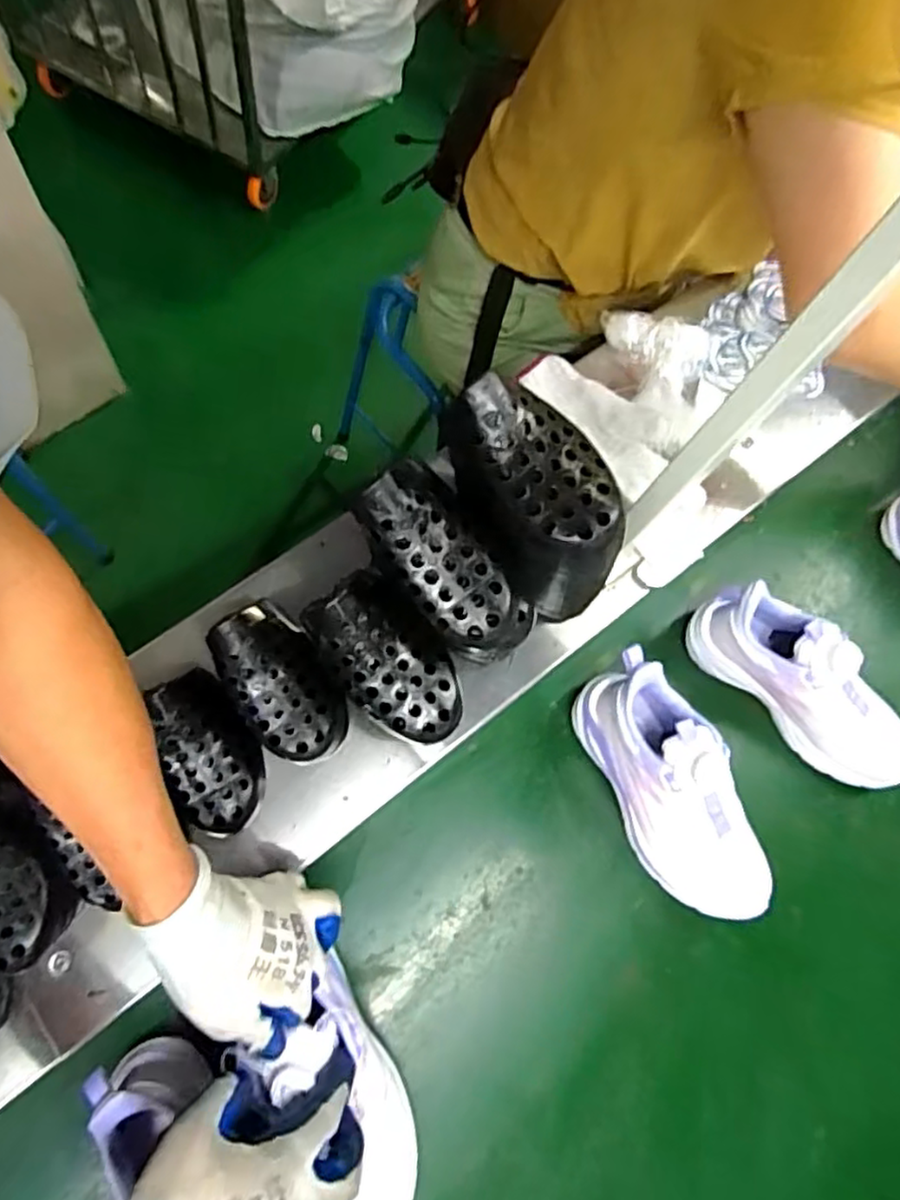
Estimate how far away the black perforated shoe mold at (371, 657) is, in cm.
51.1
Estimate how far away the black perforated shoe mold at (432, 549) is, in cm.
50.0
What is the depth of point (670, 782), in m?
0.523
